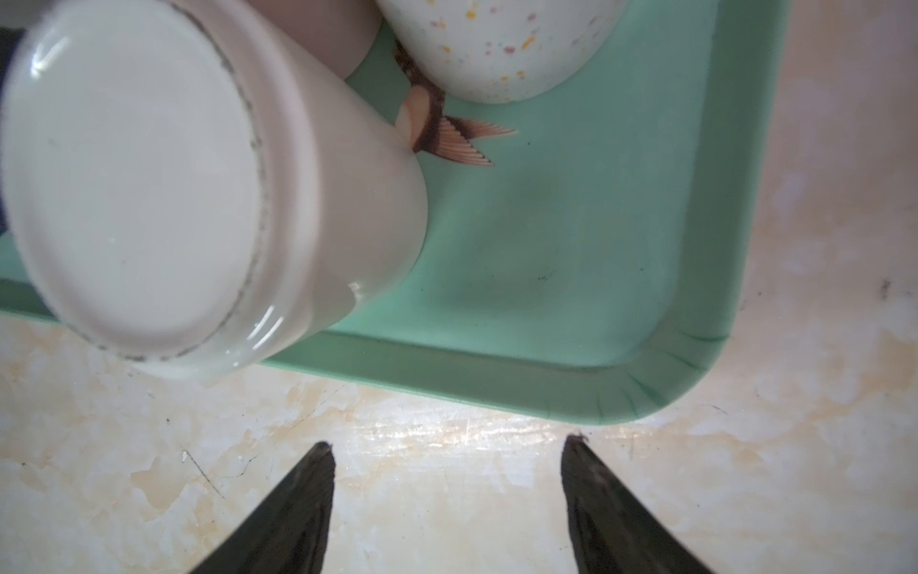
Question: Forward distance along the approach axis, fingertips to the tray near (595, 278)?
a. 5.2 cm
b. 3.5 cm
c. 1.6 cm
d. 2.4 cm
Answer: a. 5.2 cm

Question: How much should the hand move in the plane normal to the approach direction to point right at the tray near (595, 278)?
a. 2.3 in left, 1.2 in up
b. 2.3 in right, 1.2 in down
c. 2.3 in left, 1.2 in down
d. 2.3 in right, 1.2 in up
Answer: d. 2.3 in right, 1.2 in up

